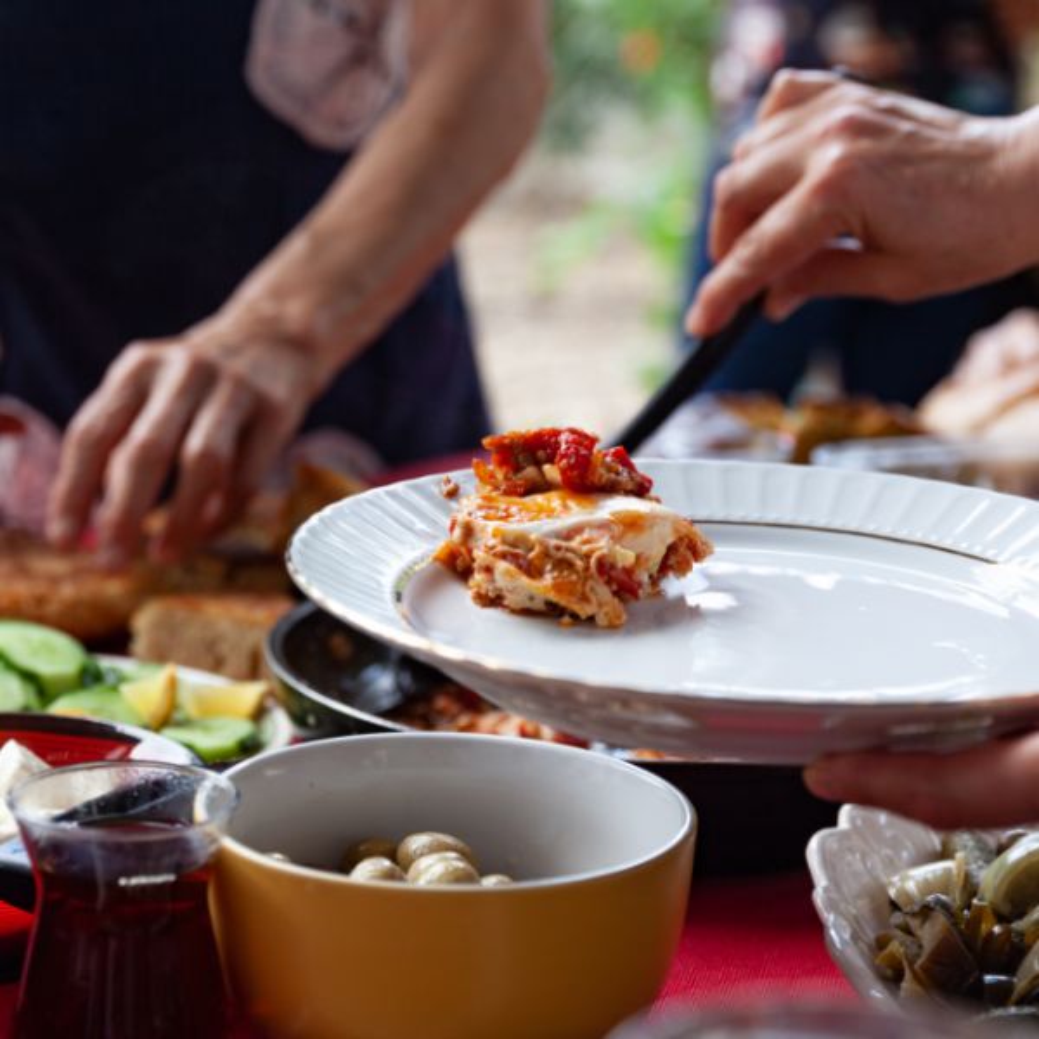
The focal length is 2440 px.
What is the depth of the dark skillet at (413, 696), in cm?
85.0
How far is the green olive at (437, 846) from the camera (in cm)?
74.5
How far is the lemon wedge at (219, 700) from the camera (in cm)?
99.4
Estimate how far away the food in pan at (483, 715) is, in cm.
99.2
